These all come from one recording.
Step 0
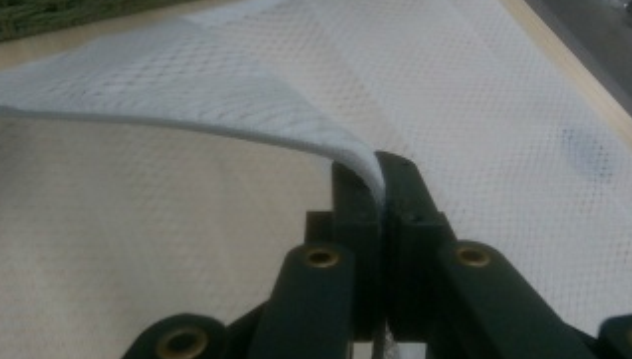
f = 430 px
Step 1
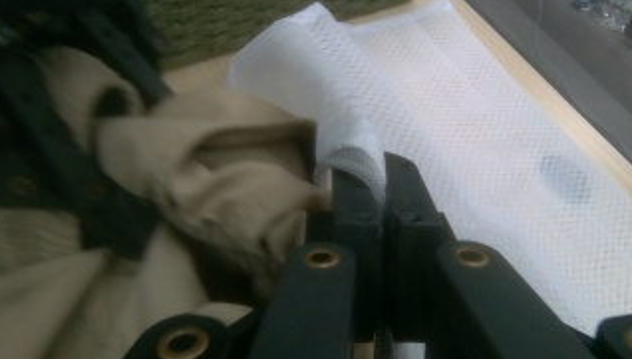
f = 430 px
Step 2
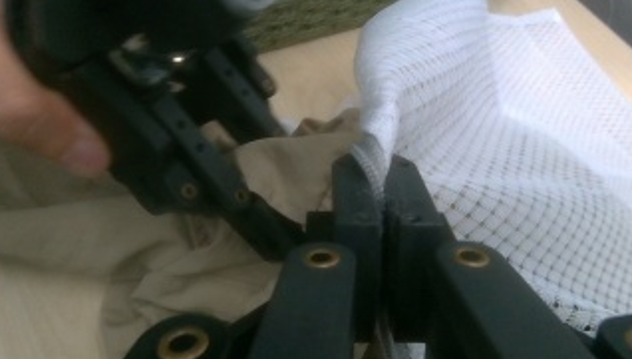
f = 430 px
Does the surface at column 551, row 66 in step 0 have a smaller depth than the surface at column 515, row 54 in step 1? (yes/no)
Yes.
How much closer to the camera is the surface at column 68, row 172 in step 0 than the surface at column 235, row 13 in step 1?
9.4cm.
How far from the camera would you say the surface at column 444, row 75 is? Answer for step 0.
~32.0cm.
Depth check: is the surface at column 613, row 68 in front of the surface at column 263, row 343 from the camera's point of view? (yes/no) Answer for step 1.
No.
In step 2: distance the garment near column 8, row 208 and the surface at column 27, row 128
~13.1cm.
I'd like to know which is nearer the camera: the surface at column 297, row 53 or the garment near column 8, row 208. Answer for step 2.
The garment near column 8, row 208.
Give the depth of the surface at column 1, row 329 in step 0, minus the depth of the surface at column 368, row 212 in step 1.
10.1cm.
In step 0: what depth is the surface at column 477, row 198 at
~27.9cm.
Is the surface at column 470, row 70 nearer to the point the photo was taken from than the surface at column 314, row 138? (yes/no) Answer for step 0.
No.
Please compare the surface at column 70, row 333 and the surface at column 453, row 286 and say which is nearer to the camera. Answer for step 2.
The surface at column 453, row 286.
